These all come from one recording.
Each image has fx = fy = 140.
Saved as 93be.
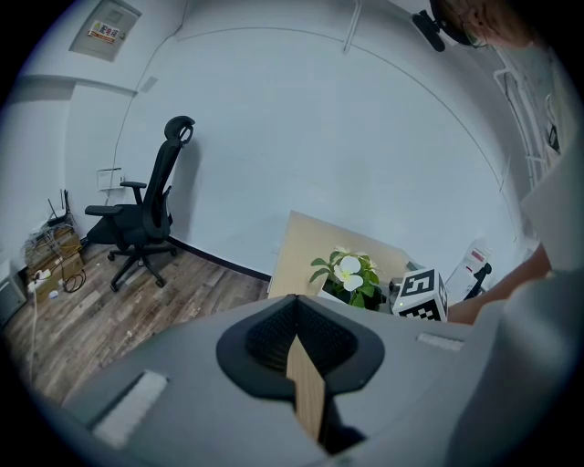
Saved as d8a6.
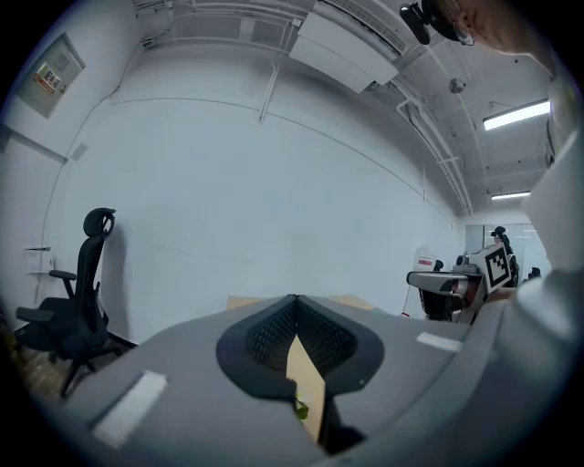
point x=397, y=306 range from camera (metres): 1.409
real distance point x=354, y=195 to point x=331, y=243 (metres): 0.478
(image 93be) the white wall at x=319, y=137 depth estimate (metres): 0.761
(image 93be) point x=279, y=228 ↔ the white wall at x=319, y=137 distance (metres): 0.680
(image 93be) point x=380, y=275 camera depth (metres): 0.464
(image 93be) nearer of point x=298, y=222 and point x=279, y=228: point x=298, y=222
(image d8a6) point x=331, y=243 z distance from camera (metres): 1.034
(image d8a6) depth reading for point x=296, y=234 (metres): 0.941
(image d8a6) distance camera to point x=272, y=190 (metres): 0.890
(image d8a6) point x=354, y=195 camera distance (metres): 1.118
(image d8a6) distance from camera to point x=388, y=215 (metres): 1.282
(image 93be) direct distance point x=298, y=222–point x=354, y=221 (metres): 0.473
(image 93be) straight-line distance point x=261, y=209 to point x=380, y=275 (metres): 0.825
